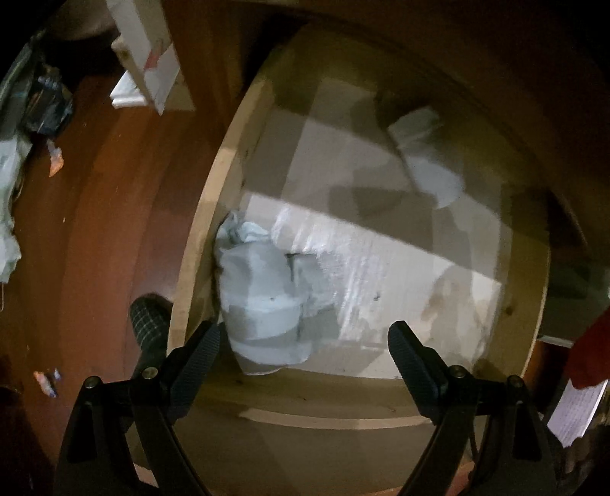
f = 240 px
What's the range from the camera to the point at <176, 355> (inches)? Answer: Approx. 3.0 inches.
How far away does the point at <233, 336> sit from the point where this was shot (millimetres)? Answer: Approx. 138 millimetres.
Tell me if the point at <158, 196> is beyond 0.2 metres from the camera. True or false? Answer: True.
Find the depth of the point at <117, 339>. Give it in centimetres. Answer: Approx. 38.0 centimetres.
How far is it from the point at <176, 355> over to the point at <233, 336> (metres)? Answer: Approx. 0.063 metres.
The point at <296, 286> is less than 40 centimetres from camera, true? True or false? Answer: True.
